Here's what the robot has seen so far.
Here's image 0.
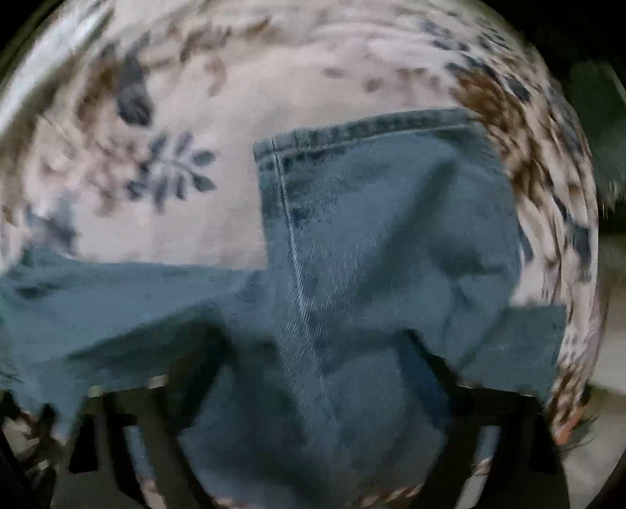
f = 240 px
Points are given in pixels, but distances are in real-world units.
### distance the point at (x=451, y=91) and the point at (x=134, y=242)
Going straight from the point at (x=451, y=91) to the point at (x=134, y=242) covers 293 millimetres.

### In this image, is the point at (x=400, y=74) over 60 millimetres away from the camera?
yes

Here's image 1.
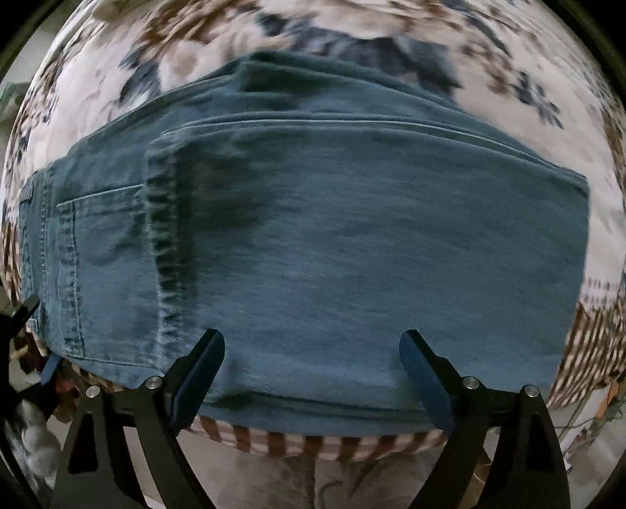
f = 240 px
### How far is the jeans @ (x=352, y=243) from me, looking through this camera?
The jeans @ (x=352, y=243) lie at roughly 130 millimetres from the camera.

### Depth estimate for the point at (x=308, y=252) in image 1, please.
The point at (x=308, y=252) in image 1 has a depth from the camera of 131 millimetres.

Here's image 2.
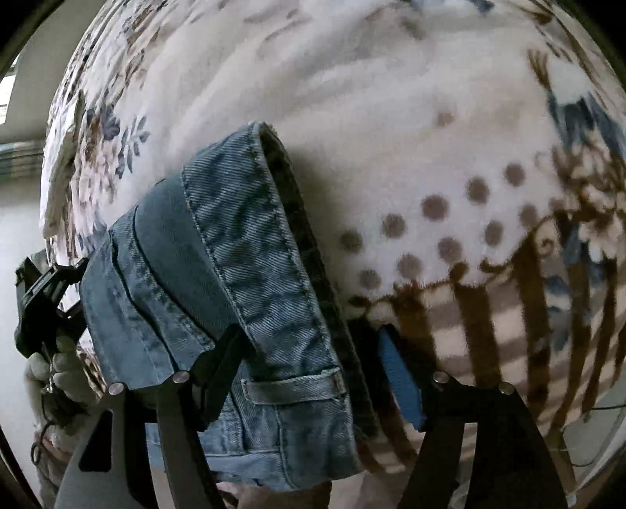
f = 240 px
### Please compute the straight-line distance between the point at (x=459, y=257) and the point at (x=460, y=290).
The point at (x=459, y=257) and the point at (x=460, y=290) are 15 millimetres apart.

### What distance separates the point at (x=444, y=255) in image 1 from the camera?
The point at (x=444, y=255) in image 1 is at a depth of 128 millimetres.

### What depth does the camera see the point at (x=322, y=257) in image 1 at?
Looking through the camera, the point at (x=322, y=257) in image 1 is about 131 millimetres away.

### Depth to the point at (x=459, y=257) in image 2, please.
The photo places the point at (x=459, y=257) in image 2 at a depth of 84 millimetres.

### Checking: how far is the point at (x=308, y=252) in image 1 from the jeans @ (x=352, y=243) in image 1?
The vector from the point at (x=308, y=252) in image 1 to the jeans @ (x=352, y=243) in image 1 has a length of 24 millimetres.

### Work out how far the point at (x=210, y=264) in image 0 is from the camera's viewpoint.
The point at (x=210, y=264) in image 0 is at a depth of 142 millimetres.

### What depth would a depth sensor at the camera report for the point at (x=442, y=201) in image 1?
The distance from the camera to the point at (x=442, y=201) in image 1 is 127 millimetres.

